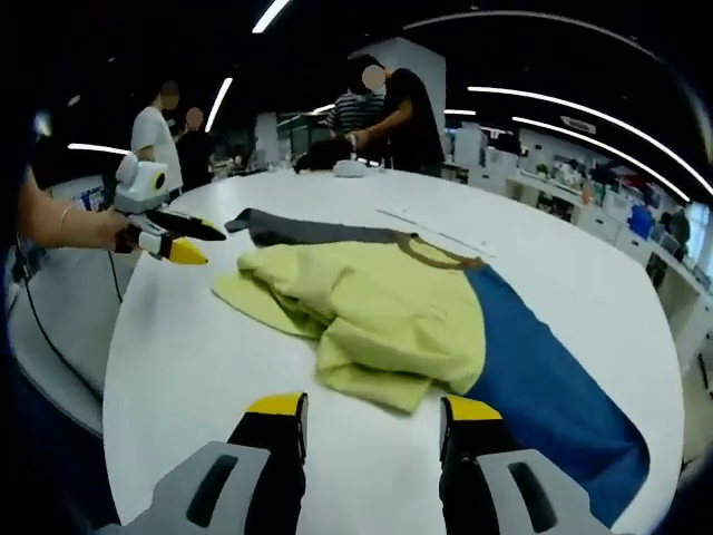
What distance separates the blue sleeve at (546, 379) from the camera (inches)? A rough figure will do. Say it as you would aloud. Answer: six inches
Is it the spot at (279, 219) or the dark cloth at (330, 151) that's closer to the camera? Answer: the spot at (279, 219)
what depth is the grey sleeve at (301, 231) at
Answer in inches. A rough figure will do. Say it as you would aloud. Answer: fifteen inches
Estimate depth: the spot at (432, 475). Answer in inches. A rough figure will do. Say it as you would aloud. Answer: four inches
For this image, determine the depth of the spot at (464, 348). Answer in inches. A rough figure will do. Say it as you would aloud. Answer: seven inches
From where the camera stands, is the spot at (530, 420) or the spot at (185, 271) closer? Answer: the spot at (530, 420)
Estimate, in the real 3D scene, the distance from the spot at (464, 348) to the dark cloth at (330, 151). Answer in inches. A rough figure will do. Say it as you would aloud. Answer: fifty inches
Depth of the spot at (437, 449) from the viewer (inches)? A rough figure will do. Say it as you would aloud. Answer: five inches
